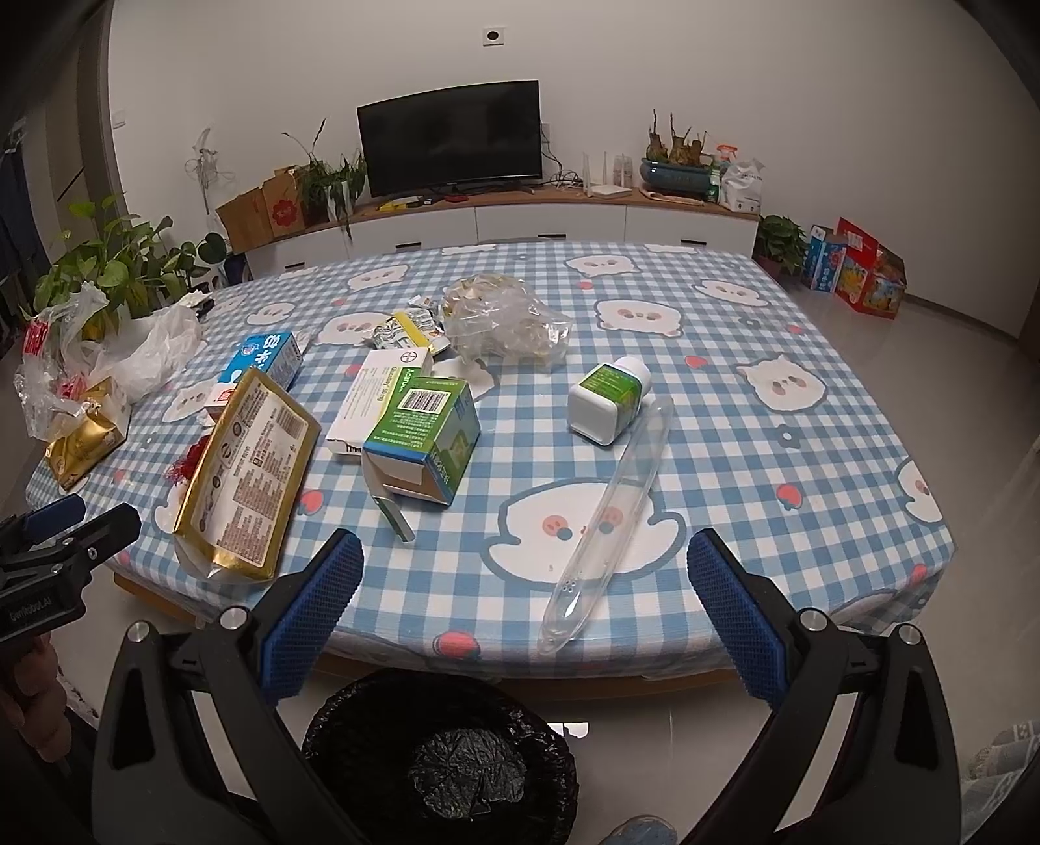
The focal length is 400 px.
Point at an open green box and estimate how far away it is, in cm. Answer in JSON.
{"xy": [423, 434], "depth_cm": 24.5}
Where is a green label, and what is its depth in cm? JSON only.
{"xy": [611, 392], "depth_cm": 27.6}
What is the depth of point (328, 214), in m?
1.354
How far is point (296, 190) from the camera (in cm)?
122.6
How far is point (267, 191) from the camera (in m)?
1.203
